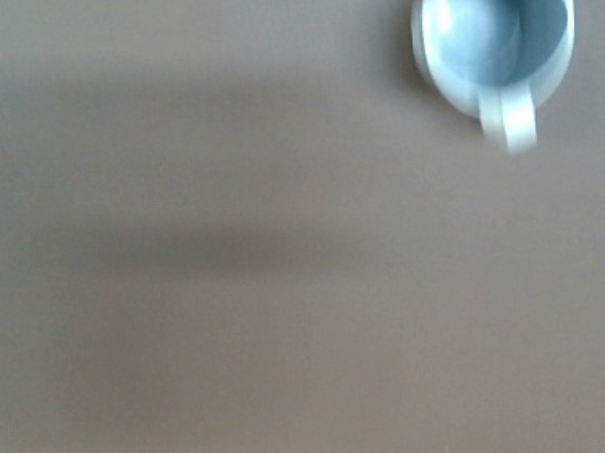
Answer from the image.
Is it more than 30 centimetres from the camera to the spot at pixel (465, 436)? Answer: yes
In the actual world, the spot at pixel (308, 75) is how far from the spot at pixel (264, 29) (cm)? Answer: 4.1 centimetres
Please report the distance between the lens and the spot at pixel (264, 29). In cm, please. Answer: 43.7 centimetres
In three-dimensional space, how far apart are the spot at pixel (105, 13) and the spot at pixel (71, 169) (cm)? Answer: 11.3 centimetres
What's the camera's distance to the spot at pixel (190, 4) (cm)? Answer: 43.7 centimetres
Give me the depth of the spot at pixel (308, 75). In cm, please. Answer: 44.4 centimetres
